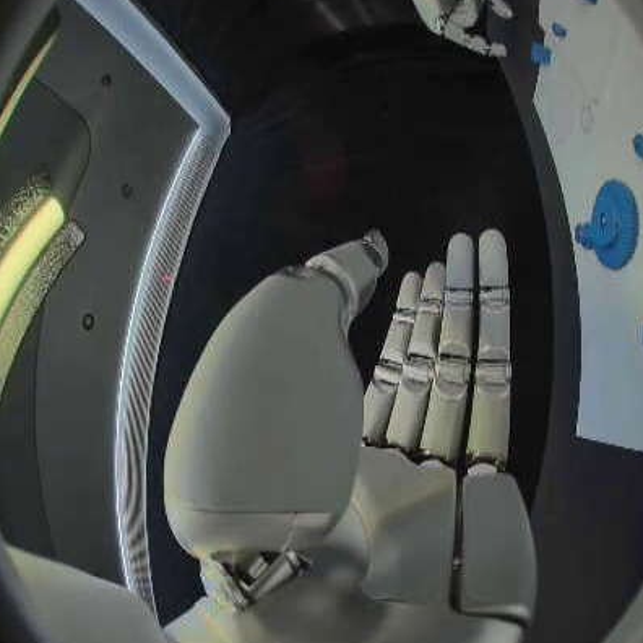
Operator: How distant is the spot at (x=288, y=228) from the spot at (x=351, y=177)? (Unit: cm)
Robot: 28
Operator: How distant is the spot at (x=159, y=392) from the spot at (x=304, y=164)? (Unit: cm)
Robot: 127
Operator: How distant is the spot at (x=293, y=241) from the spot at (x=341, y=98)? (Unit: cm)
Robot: 65
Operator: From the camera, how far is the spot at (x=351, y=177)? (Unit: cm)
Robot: 72
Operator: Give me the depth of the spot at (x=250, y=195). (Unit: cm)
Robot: 100
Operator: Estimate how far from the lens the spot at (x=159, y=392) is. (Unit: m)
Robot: 1.10
